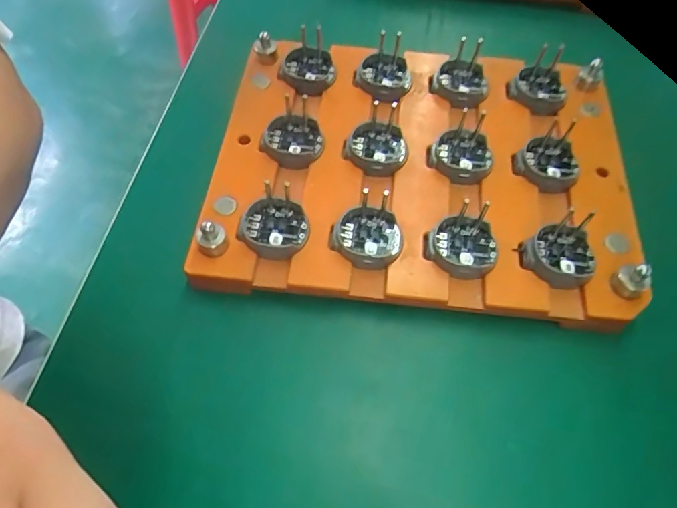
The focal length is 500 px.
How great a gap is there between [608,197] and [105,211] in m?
1.078

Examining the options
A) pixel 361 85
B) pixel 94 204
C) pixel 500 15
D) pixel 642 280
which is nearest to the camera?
pixel 642 280

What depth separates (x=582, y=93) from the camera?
0.257m

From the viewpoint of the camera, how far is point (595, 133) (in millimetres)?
240

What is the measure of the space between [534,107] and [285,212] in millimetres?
141

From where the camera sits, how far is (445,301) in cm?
20.0

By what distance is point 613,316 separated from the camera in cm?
19.7

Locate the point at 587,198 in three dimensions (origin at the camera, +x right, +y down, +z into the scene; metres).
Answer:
(0.112, -0.025, 0.225)

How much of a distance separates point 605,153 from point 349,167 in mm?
120

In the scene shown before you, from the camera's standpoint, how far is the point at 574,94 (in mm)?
257

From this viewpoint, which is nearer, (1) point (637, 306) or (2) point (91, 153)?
(1) point (637, 306)

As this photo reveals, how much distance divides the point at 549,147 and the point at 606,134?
29 mm

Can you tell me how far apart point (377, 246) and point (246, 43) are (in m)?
0.520

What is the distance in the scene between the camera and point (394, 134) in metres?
0.239

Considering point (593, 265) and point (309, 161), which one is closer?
point (593, 265)

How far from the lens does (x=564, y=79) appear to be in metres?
0.255

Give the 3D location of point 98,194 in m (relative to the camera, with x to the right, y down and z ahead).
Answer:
(-0.531, -0.132, 1.106)

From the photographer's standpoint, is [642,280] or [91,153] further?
[91,153]

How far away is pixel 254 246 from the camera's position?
0.206m

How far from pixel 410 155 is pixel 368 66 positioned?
6.0cm

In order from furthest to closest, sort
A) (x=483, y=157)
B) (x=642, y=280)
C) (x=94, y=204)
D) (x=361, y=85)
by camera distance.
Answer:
(x=94, y=204)
(x=361, y=85)
(x=483, y=157)
(x=642, y=280)

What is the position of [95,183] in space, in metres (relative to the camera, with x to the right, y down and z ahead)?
(-0.542, -0.157, 1.116)

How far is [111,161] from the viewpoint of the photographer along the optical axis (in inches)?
44.09
